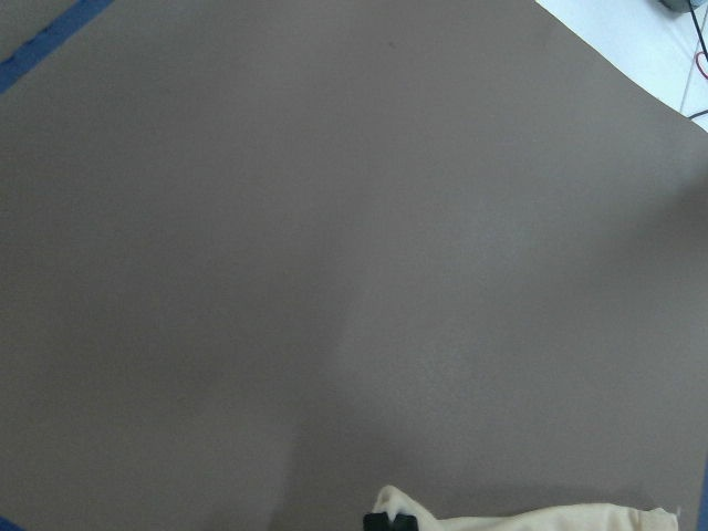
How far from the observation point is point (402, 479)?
0.219 metres

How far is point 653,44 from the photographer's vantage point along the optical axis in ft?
1.899

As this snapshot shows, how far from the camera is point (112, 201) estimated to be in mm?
211

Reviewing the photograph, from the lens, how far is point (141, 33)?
0.238 meters

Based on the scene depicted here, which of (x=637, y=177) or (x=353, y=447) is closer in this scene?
(x=353, y=447)

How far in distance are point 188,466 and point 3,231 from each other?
0.112m

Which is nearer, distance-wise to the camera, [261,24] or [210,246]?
[210,246]

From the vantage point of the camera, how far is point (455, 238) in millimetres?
268

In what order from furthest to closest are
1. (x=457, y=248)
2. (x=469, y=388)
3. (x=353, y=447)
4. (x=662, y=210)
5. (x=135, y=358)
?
(x=662, y=210), (x=457, y=248), (x=469, y=388), (x=353, y=447), (x=135, y=358)

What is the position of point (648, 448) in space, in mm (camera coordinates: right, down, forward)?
(156, 96, 272)

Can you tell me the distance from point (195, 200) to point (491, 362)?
0.159m

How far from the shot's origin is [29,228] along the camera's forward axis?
19.7 centimetres

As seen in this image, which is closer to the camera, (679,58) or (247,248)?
(247,248)

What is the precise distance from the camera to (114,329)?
197mm

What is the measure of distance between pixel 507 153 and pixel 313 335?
162mm

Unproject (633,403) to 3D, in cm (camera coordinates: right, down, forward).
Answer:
(15.1, 7.3, 27.8)

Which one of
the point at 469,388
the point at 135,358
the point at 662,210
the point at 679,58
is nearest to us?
the point at 135,358

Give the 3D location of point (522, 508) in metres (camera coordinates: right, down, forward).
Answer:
(0.077, 0.110, 0.236)

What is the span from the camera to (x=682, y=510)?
0.879 feet

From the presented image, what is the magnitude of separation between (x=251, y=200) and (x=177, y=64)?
0.074 metres

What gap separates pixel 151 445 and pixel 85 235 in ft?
0.281

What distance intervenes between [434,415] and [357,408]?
1.47 inches

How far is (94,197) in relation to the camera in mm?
209
